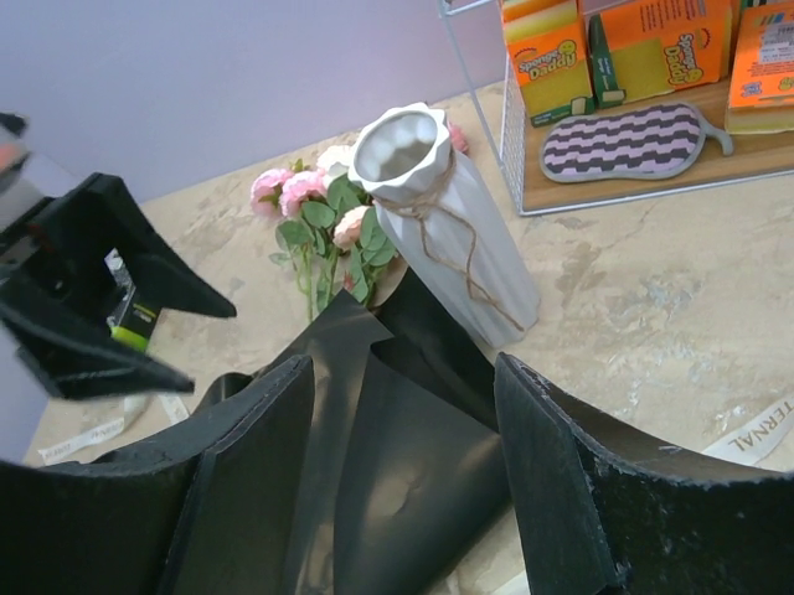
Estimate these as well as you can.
**Question:** Suppose the camera faces due south. Is the vase at pixel column 441, row 237 on the west or east side of the beige ribbon at pixel column 749, row 435?
**Answer:** east

**Question:** In an unmirrored copy of the camera image, which side of the flowers at pixel column 318, row 205 would the vase at pixel column 441, row 237 appear on: right or left?
**Answer:** right

**Question:** Does the beige ribbon at pixel column 749, row 435 sit sideways between the flowers at pixel column 318, row 205 and the image's left edge?
**Answer:** no

**Question:** First claim: the flowers at pixel column 318, row 205 is nearer the camera than the vase at pixel column 441, row 237. Second claim: the vase at pixel column 441, row 237 is nearer the camera than the flowers at pixel column 318, row 205. Which is true, the first claim or the second claim?
**Answer:** the second claim

